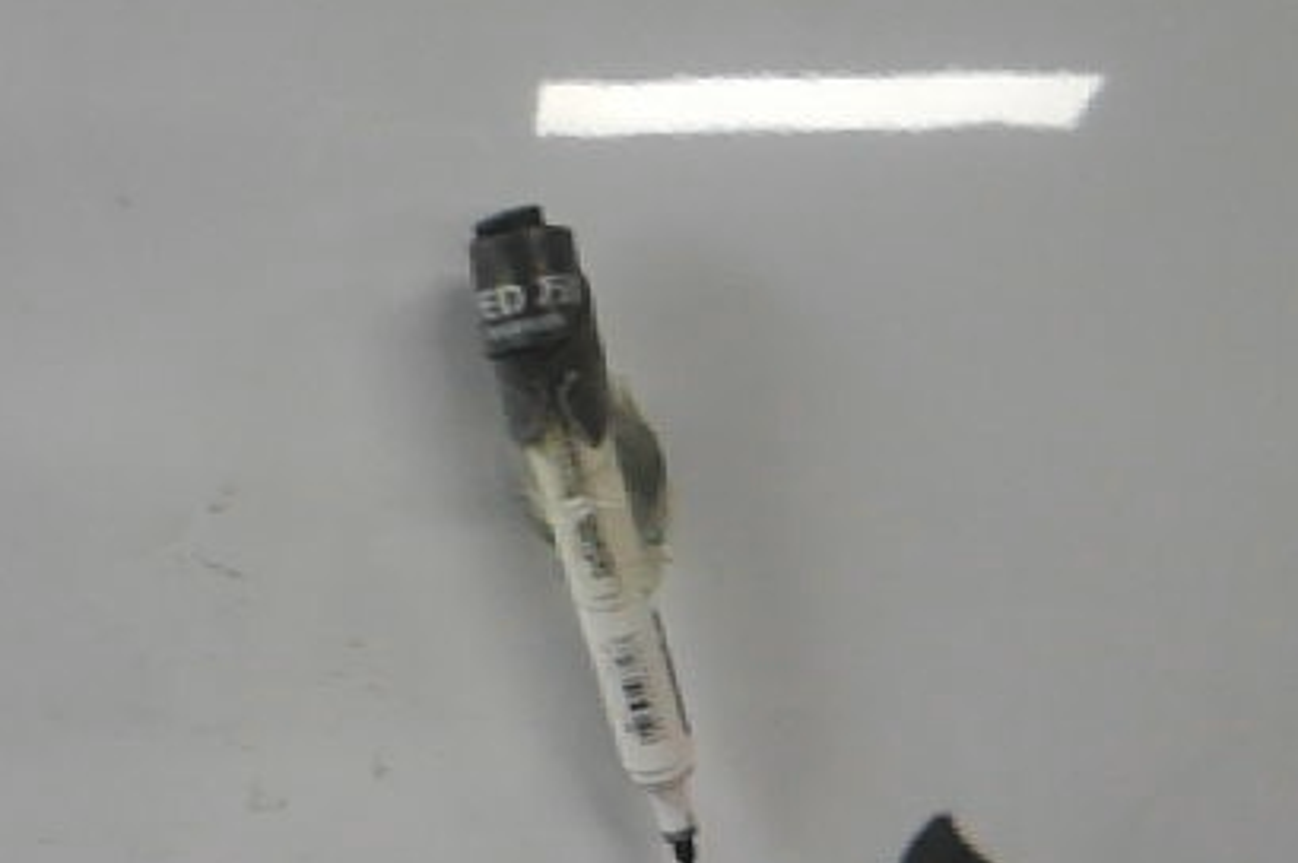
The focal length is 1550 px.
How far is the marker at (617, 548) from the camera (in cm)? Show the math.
True span ≈ 11.2 cm
Opposite edges: (506, 215), (691, 769)
Span in pixels = √((691 - 506)² + (769 - 215)²) = 584 px
Distance = focal length × true span / span in pixels = 1550 × 11.2 / 584 = 29.7 cm
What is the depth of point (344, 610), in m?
0.317
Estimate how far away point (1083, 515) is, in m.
0.311
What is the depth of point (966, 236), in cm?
29.6
